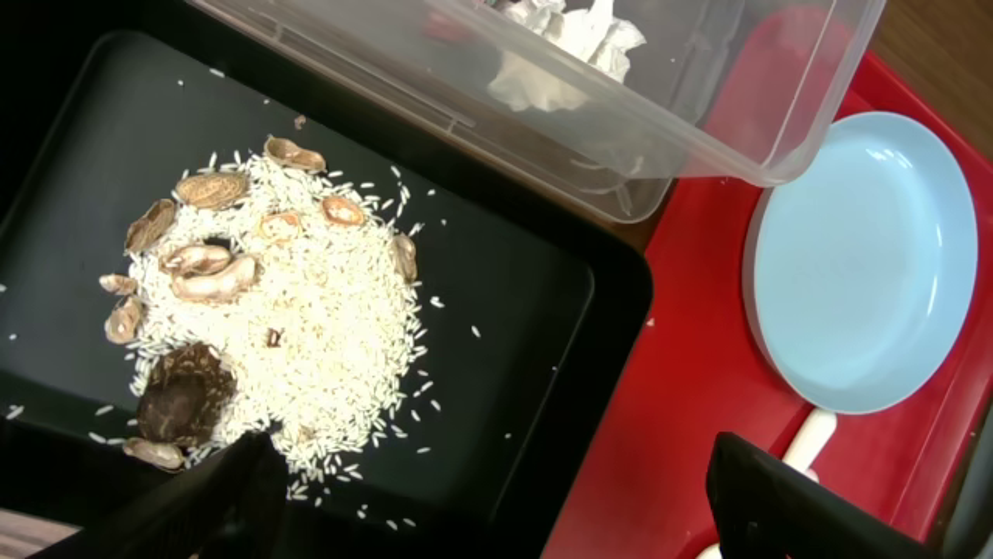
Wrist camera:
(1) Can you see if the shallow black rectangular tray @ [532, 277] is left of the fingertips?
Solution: no
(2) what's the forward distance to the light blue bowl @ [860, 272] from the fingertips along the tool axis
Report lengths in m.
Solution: approximately 0.225 meters
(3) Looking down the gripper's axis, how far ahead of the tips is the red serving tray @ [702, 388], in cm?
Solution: approximately 17.0 centimeters
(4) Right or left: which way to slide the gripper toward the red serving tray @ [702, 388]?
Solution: right
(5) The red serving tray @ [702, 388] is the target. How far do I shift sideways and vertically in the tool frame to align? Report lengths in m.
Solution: right by 0.122 meters; down by 0.117 meters
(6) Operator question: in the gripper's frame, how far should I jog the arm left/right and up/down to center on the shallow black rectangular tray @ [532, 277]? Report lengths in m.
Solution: right by 0.019 meters; down by 0.041 meters
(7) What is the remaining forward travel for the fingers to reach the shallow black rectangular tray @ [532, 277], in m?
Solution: approximately 0.165 meters
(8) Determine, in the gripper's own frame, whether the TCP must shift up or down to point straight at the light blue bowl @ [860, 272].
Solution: down
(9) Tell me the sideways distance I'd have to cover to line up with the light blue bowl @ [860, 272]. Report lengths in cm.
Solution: right by 23.7 centimeters
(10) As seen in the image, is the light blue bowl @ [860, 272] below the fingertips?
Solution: no
